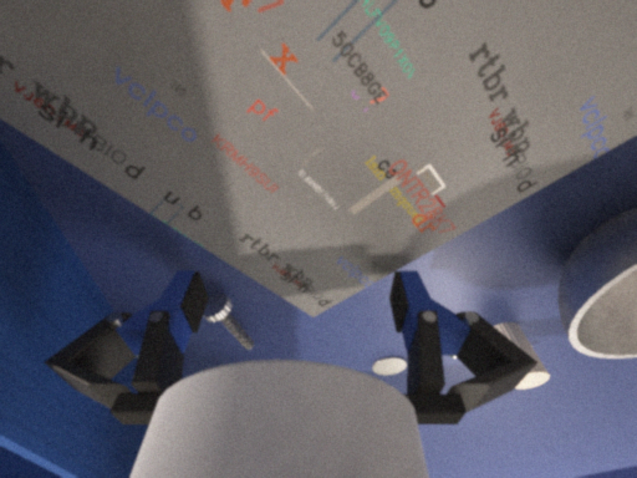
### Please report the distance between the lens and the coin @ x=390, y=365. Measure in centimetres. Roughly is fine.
21 cm

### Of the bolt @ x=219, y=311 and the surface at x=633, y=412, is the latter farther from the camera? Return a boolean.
true

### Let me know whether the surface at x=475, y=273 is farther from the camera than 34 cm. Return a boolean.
false

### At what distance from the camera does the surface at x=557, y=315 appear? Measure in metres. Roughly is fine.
0.18 m

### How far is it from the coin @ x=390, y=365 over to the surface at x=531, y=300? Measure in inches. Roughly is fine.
4 in

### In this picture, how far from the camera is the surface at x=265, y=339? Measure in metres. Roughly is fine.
0.19 m

